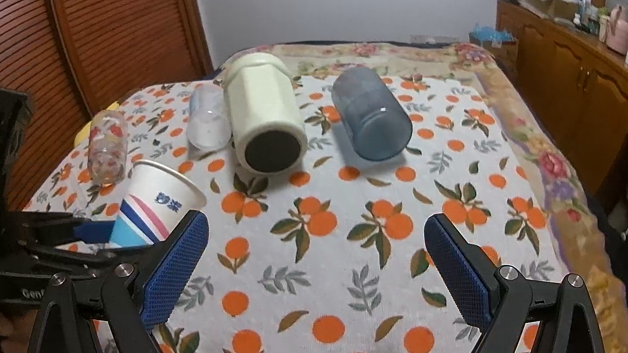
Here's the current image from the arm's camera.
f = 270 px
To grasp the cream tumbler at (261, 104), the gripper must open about 7 cm.
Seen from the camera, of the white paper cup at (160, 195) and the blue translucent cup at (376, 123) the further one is the blue translucent cup.
